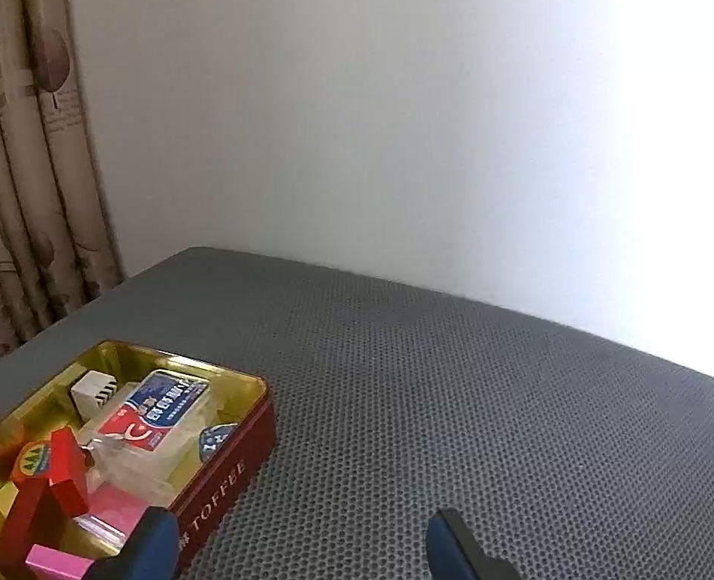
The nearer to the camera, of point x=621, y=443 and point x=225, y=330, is point x=621, y=443.
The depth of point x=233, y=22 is 21.6 inches.
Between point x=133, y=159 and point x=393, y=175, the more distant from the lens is point x=133, y=159.
